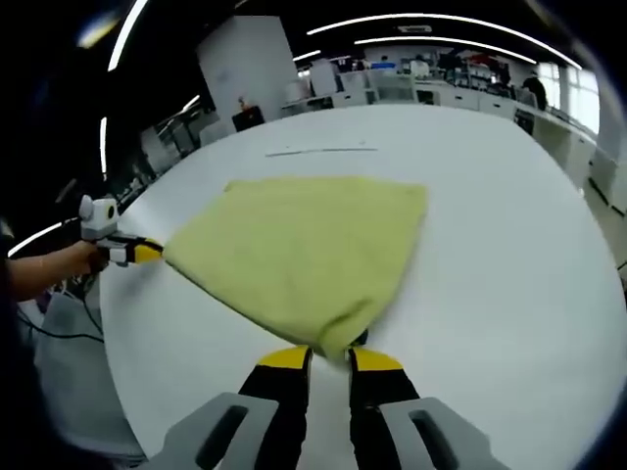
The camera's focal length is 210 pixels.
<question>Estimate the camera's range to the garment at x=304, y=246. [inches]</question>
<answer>The garment at x=304, y=246 sits about 8.0 in away.</answer>
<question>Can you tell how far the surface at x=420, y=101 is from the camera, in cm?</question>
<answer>The camera is 157.2 cm from the surface at x=420, y=101.</answer>
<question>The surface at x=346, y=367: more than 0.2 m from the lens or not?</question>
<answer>no</answer>
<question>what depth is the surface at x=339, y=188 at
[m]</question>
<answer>It's roughly 0.261 m from the lens.</answer>
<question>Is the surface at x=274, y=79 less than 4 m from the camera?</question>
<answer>yes</answer>
